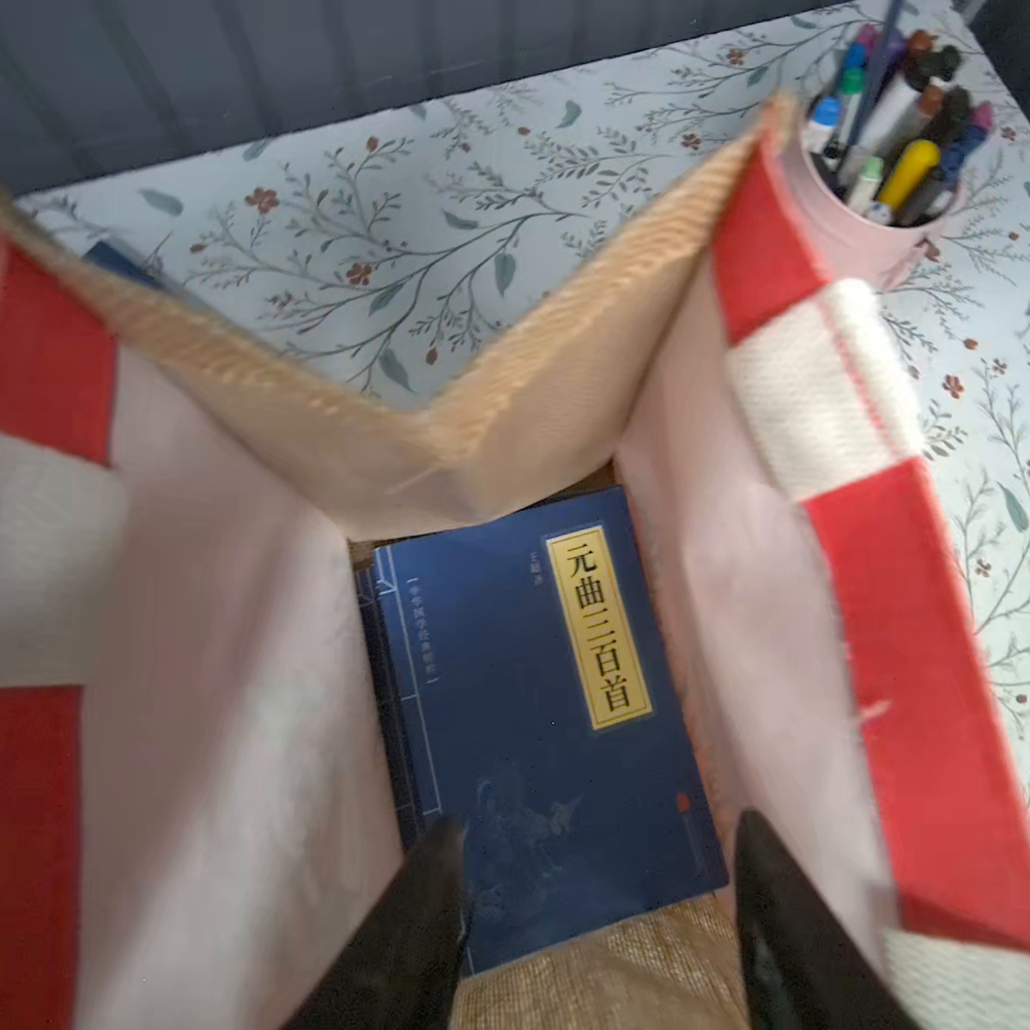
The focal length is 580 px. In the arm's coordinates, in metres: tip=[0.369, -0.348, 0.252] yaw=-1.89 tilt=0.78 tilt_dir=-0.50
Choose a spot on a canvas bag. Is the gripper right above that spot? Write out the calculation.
Canvas bag: pixel (144, 842)
Where the gripper would land: (523, 750)
Gap right in the image ≈ -0.091 m
Gap up in the image ≈ -0.007 m
Image right, in the arm's axes = (cos(yaw), sin(yaw)) = (cos(-1.89), sin(-1.89)) = (-0.314, -0.949)
Image up, in the arm's axes = (-sin(yaw), cos(yaw)) = (0.949, -0.314)
Move = gap right × image right + gap up × image up = -0.091 × (-0.314, -0.949) + (-0.007) × (0.949, -0.314) = (0.022, 0.089) m
Target = tip + move = (0.369, -0.348) + (0.022, 0.089) = (0.391, -0.259) m
Distance to move = √(0.022² + 0.089²) = 0.092 m
Lined up (within 0.02 m)? 0.092 ≥ 0.02, so no
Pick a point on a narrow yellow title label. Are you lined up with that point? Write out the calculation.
Narrow yellow title label: pixel (590, 598)
Where the gripper would land: (523, 750)
Gap right in the image ≈ 0.031 m
Gap up in the image ≈ 0.067 m
Image right, in the arm's axes = (cos(yaw), sin(yaw)) = (cos(-1.89), sin(-1.89)) = (-0.314, -0.949)
Image up, in the arm's axes = (-sin(yaw), cos(yaw)) = (0.949, -0.314)
Move = gap right × image right + gap up × image up = 0.031 × (-0.314, -0.949) + 0.067 × (0.949, -0.314) = (0.054, -0.050) m
Target = tip + move = (0.369, -0.348) + (0.054, -0.050) = (0.423, -0.398) m
Distance to move = √(0.054² + (-0.050)²) = 0.074 m
Lined up (within 0.02 m)? 0.074 ≥ 0.02, so no
